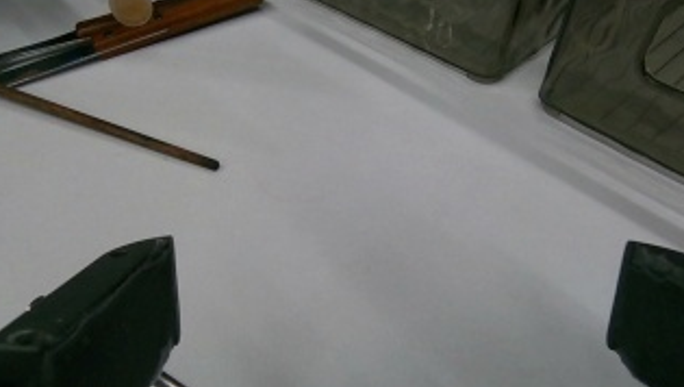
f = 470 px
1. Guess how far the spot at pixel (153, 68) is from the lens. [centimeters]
That's 25.0 centimeters.
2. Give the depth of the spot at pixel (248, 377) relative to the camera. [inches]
Approximately 5.4 inches.
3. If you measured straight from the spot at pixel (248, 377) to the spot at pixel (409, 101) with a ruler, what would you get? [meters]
0.140 meters or so.
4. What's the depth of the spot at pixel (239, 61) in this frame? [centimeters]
Its depth is about 25.0 centimeters.
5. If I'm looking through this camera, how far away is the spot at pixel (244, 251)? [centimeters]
It's 16.7 centimeters away.
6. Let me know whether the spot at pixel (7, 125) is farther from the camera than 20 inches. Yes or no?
no
